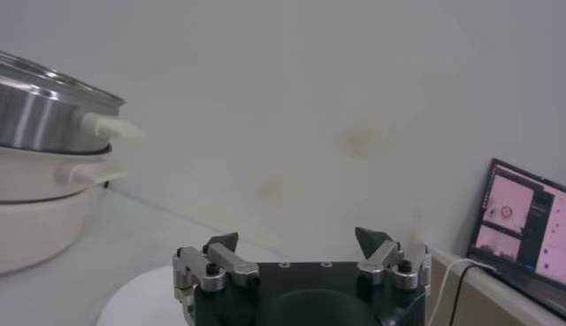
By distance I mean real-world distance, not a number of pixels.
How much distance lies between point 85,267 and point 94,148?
16.1 cm

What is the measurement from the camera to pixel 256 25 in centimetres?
65.6

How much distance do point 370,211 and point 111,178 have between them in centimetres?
56.5

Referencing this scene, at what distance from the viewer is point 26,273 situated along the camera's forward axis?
0.336 metres

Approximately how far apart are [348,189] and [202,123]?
381mm

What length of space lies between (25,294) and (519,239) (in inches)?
36.97

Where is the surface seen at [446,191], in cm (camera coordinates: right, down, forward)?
(40.2, 5.8, 72.3)

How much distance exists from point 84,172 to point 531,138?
0.936 m

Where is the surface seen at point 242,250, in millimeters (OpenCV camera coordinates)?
(-93, 180, 641)

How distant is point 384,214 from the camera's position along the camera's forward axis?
2.369ft

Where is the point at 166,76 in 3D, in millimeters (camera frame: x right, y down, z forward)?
(-276, -213, 674)

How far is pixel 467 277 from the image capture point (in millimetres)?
533

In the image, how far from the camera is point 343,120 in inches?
27.12

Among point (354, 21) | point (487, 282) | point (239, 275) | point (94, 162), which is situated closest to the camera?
point (239, 275)

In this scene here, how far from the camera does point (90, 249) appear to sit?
0.426m

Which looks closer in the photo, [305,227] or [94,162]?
[94,162]

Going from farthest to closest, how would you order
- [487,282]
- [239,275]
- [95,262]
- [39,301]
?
1. [487,282]
2. [95,262]
3. [39,301]
4. [239,275]

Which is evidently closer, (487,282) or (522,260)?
(487,282)

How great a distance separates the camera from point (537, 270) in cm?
70.5

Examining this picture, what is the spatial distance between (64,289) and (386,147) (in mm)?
651

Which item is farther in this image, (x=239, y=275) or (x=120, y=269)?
(x=120, y=269)

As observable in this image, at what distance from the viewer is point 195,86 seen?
2.205 ft

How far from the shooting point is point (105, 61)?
66.9cm
